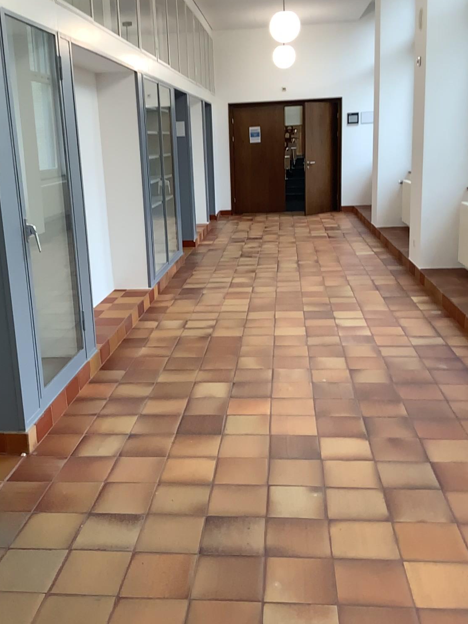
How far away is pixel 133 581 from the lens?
2.38 meters

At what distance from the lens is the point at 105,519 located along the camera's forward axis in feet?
9.04

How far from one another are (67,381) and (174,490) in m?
1.42

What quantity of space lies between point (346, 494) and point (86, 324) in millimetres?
2263

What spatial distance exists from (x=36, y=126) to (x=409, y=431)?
285cm

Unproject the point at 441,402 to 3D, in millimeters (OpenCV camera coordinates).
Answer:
(1164, 510, 3833)

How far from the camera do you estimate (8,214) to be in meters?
3.12

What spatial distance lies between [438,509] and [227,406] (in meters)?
1.43

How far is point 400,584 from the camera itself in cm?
233

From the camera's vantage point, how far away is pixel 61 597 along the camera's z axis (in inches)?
90.7

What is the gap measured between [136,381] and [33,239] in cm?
111

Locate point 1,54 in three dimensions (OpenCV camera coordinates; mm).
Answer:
(-1152, -1277, 3215)

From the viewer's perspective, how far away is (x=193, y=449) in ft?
11.0

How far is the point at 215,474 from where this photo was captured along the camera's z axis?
310 cm

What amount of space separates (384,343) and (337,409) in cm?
121

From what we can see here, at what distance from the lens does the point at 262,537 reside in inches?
103

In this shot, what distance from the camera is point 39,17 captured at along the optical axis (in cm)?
354

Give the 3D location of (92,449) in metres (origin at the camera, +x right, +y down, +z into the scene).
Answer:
(-0.71, 0.70, 3.37)
